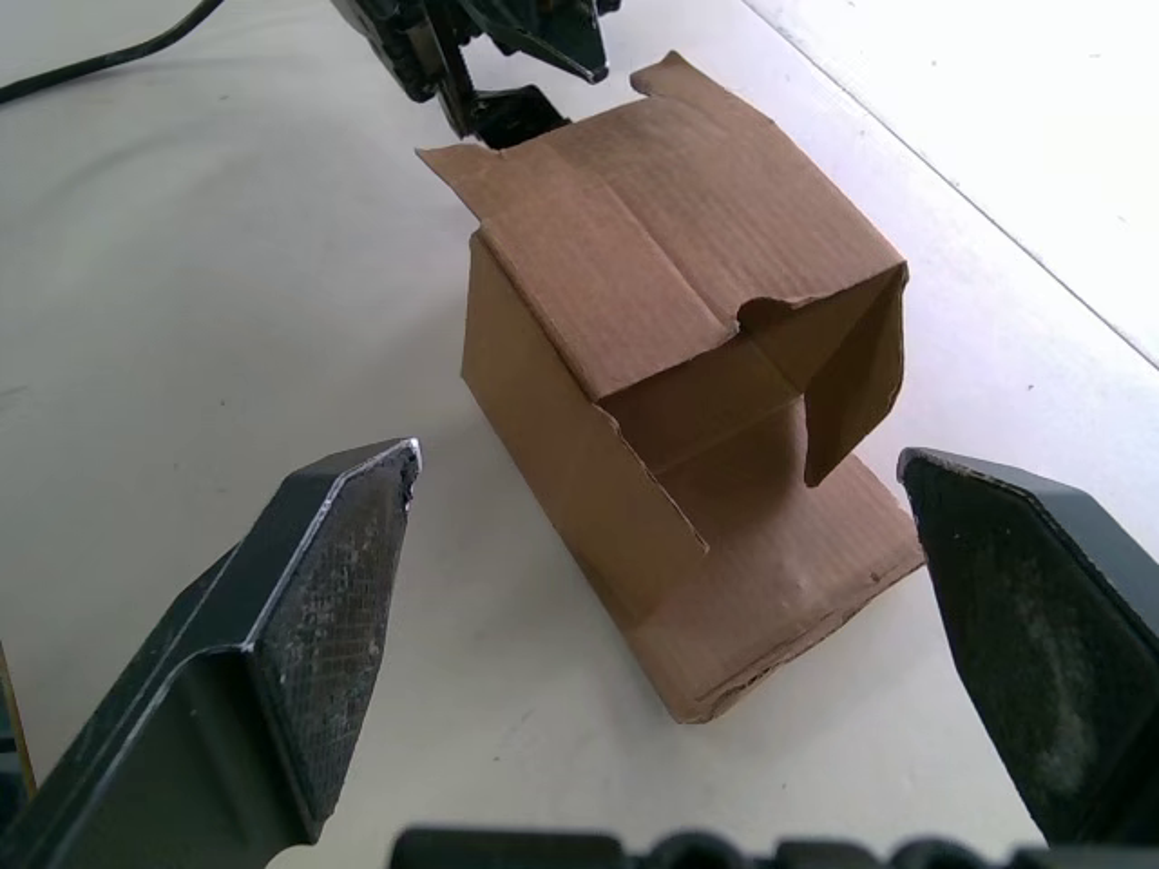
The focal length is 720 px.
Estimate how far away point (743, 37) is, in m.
0.363
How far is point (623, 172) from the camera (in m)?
0.200
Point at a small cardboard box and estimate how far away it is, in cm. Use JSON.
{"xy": [681, 353], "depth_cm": 17.0}
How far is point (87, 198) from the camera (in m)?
0.258
